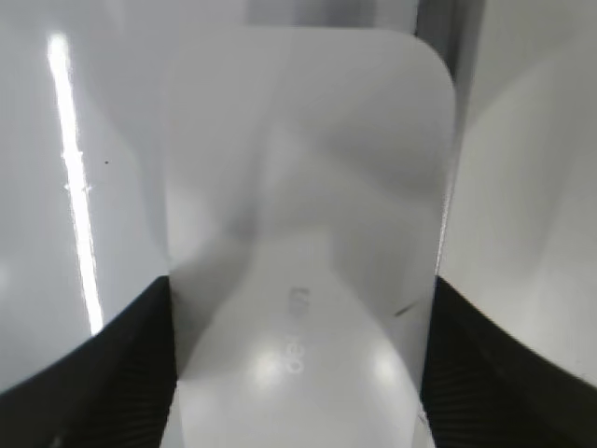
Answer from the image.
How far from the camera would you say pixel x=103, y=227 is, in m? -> About 0.166 meters.
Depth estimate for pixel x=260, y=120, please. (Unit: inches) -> About 3.7 inches.
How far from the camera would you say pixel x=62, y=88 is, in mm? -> About 147 millimeters.
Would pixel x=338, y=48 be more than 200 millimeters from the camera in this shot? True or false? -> False.
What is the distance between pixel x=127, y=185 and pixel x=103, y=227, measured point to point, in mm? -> About 21 millimeters.
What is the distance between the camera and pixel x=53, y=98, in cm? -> About 14.9 centimeters.
